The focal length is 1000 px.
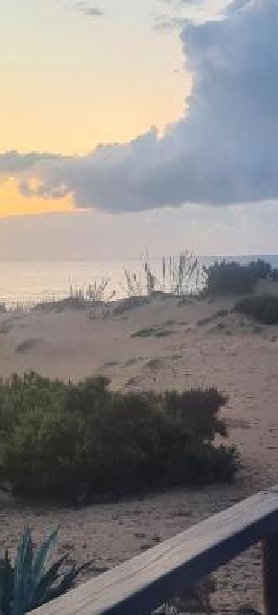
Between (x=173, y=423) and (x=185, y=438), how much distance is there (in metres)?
0.27

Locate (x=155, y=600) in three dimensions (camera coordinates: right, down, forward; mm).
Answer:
(38, 698, 2353)

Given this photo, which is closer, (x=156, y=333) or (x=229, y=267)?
(x=156, y=333)

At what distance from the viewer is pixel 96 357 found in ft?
88.8

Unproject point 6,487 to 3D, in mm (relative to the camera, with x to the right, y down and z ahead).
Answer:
(-1634, 2241, 12430)

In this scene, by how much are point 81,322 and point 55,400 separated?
1863 centimetres

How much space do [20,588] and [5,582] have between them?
14 cm

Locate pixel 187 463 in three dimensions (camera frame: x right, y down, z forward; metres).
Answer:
(0.61, 1.98, 12.57)

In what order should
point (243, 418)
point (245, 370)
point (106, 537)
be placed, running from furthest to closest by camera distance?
1. point (245, 370)
2. point (243, 418)
3. point (106, 537)

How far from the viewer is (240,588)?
28.5 ft

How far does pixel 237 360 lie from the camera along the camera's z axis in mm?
23772

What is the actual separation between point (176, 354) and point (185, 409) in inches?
415

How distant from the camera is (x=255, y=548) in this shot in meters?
10.0

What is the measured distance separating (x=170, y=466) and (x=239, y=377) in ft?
30.4

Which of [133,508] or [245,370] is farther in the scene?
[245,370]

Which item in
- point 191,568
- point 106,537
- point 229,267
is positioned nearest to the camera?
point 191,568

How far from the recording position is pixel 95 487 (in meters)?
12.3

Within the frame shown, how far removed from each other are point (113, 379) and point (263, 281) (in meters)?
17.2

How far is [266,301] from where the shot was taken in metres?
31.4

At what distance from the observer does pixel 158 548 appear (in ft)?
8.79

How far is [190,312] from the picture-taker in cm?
3295

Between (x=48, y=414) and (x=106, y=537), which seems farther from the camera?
(x=48, y=414)

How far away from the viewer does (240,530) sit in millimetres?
2847
